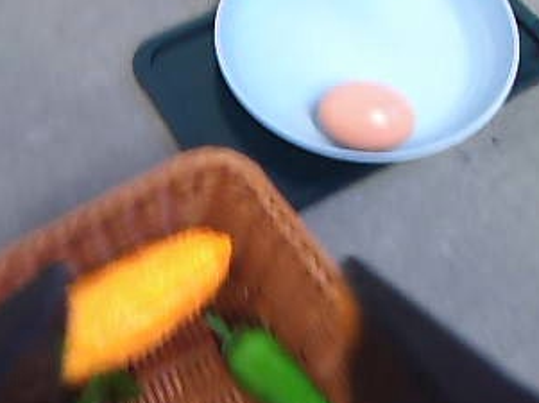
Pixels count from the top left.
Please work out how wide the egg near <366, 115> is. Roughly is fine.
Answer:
around 0.06 m
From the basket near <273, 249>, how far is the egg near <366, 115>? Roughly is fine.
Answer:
around 0.11 m
